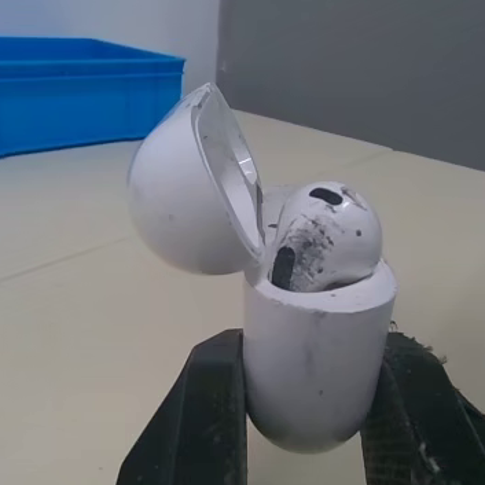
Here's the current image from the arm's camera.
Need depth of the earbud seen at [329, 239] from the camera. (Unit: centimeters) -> ~6.7 centimeters.
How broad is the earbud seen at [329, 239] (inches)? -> ~0.5 inches.
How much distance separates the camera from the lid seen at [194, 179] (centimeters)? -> ~6.5 centimeters.
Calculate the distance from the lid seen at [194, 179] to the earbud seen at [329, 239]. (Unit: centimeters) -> ~1.8 centimeters.
